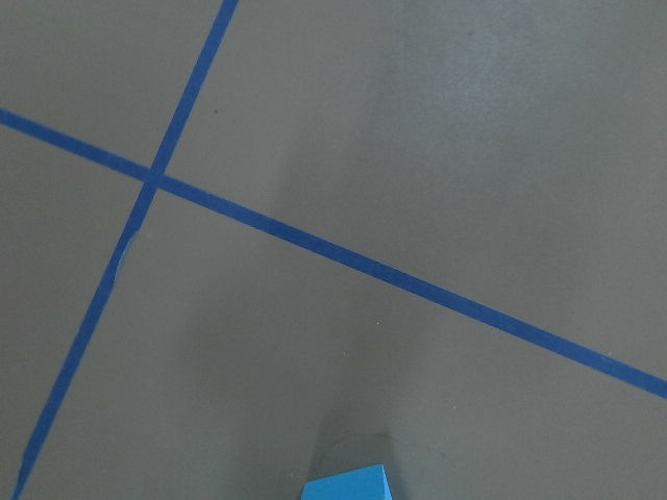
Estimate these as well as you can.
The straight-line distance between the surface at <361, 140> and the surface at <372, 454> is 20.4 centimeters.
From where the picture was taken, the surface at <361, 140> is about 31.9 centimeters away.
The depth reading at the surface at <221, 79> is 32.6 centimeters.
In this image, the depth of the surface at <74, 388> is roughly 31.7 centimeters.
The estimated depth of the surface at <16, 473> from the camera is 31.4 centimeters.
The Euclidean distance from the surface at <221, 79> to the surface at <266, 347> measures 18.2 centimeters.
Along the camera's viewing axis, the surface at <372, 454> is 30.6 centimeters out.
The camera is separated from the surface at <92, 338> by 31.9 centimeters.
